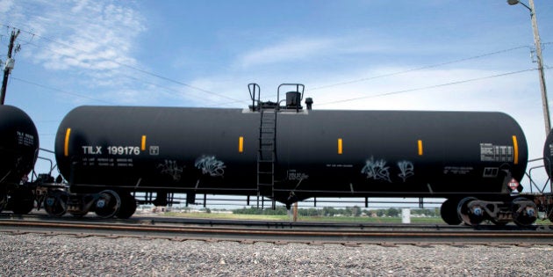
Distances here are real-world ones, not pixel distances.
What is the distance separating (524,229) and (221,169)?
8186mm

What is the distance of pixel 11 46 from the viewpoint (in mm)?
25734

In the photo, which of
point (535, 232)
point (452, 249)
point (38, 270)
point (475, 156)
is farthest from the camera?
point (475, 156)

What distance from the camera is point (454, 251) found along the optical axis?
6645 mm

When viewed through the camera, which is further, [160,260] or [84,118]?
[84,118]

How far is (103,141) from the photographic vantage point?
34.6 feet

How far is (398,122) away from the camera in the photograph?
34.5 ft

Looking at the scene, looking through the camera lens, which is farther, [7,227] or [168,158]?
[168,158]

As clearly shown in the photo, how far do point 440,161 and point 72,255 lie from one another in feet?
29.0

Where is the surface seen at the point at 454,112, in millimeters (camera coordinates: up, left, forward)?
(745, -5200, 10891)

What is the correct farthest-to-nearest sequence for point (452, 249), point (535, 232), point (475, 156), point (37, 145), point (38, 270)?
point (37, 145)
point (475, 156)
point (535, 232)
point (452, 249)
point (38, 270)

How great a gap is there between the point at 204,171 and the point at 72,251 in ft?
16.3

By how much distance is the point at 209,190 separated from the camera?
10688 mm

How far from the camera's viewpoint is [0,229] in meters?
8.38

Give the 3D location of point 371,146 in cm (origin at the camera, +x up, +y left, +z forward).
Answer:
(-22, -260, 1016)

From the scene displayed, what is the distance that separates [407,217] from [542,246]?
13.4 m

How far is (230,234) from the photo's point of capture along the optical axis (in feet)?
26.9

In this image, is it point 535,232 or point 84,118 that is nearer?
point 535,232

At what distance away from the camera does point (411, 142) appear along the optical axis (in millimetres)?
10172

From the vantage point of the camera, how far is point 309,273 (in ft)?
15.3

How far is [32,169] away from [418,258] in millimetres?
11754

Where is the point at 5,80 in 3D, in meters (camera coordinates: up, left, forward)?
(3.69, 17.27, 23.73)

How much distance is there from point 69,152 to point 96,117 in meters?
1.22
